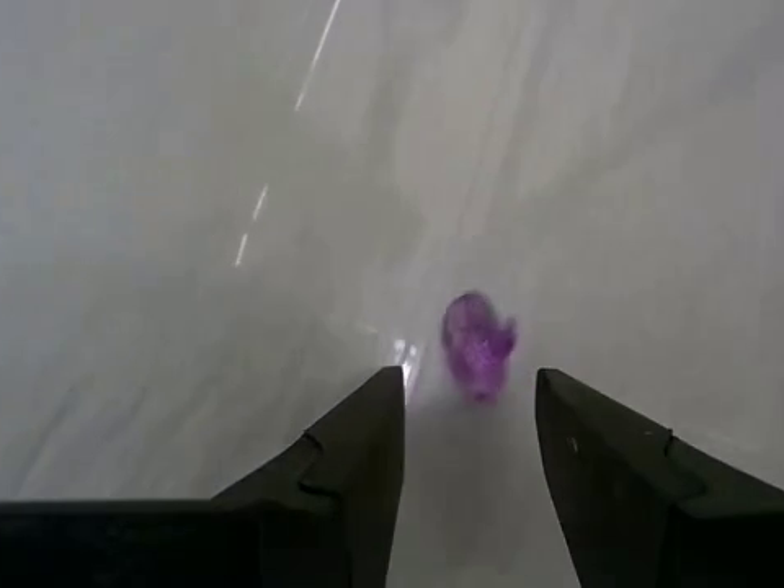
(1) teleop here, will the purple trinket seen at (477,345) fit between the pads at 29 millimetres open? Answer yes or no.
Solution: Yes.
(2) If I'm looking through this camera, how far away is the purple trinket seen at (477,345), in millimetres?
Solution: Around 126 millimetres.
